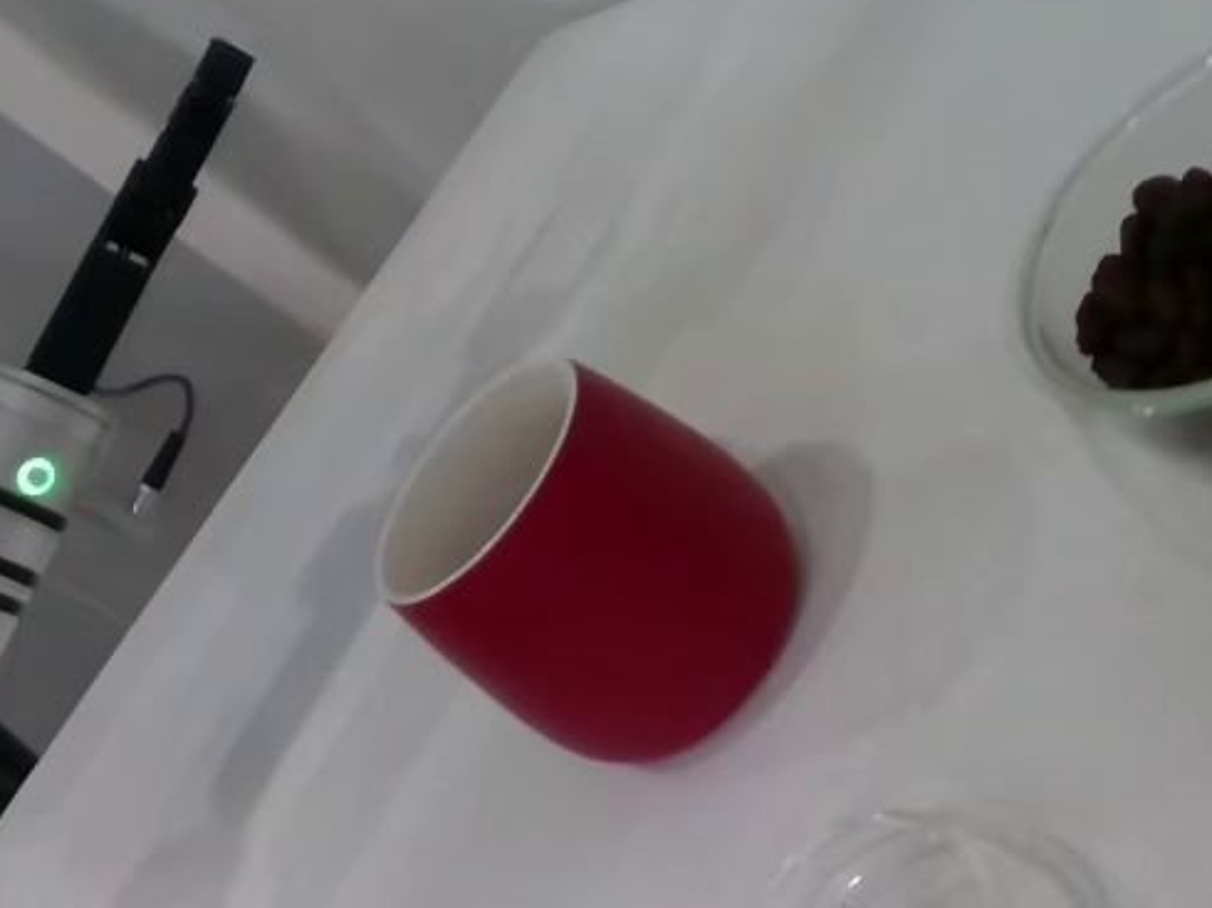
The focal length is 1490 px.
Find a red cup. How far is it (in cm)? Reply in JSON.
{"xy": [609, 582], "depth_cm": 34.3}
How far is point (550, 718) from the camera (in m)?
0.364
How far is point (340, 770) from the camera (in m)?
0.517
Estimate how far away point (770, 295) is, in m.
0.487
